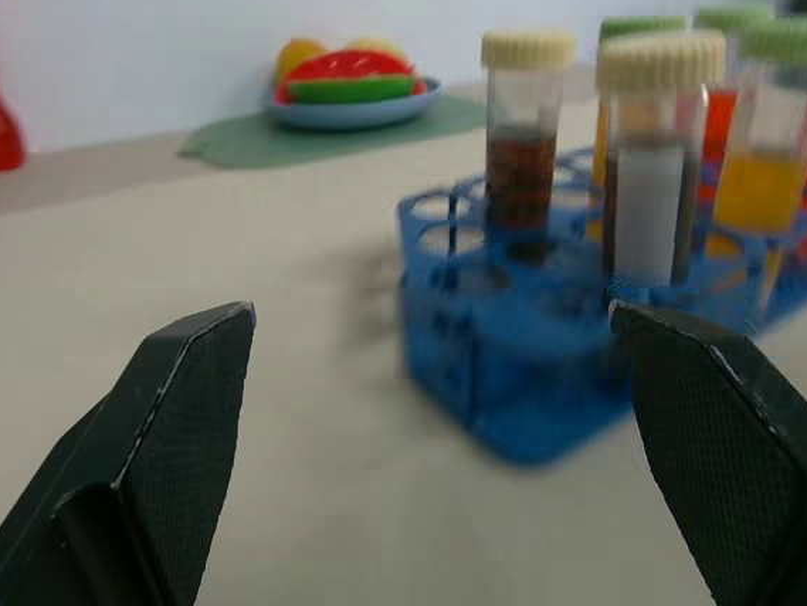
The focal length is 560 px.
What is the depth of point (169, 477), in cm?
6.6
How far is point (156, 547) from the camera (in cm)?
6.3
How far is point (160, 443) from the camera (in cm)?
6.5
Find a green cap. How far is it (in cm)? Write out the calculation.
Location: (793, 39)
Endpoints: (787, 17), (787, 63)
Apparent span = 63 − 17 = 46 px
Actual span ≈ 1.6 cm
Depth = focal length × actual span ÷ apparent span = 560 × 1.6 ÷ 46 = 19.5 cm
